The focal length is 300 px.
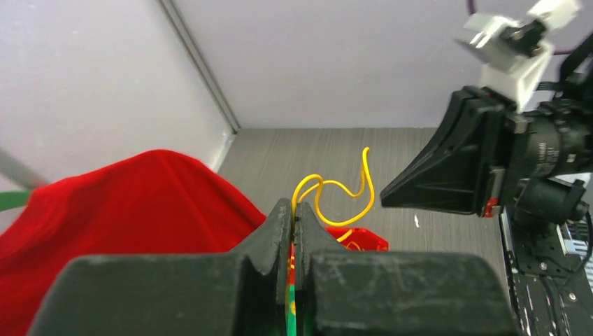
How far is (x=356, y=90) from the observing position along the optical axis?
792mm

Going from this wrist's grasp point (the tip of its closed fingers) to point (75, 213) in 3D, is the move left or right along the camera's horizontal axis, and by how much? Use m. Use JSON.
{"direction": "left", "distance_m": 0.251}

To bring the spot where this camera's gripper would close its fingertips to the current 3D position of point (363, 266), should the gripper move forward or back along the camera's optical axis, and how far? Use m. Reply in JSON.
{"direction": "back", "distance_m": 0.116}

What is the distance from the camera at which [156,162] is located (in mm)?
392

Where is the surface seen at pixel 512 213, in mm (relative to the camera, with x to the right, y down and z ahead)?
(413, 82, 570)

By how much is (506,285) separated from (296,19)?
2.211 feet

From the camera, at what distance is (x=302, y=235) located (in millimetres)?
97

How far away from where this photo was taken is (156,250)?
440mm

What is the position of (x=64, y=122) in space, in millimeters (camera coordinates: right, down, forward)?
(-410, -83, 530)

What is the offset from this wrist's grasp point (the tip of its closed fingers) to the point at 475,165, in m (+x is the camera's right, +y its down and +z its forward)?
(0.151, -0.021, 0.098)

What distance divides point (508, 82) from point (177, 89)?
739 millimetres

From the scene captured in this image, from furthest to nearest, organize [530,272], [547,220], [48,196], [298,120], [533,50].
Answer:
[298,120] > [530,272] > [547,220] > [48,196] > [533,50]

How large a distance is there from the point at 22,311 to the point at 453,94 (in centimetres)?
50.6

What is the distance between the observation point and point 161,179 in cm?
40.4

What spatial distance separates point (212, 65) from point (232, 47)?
0.321ft

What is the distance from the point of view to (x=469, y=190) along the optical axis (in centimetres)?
26.2

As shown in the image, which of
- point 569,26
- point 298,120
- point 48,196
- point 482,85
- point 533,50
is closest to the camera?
point 533,50

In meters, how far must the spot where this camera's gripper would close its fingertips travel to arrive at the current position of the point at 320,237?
0.06

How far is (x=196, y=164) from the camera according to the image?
437 mm

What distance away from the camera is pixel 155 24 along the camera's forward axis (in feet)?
2.31

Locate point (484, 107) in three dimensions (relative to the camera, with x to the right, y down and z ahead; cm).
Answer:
(14.1, -4.7, 22.4)

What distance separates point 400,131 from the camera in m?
0.81

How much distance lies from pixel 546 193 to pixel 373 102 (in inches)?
17.60

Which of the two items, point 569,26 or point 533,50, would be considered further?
point 569,26

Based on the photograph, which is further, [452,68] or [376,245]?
[452,68]

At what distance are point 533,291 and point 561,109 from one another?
15.85 inches

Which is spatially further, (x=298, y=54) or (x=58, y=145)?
(x=298, y=54)
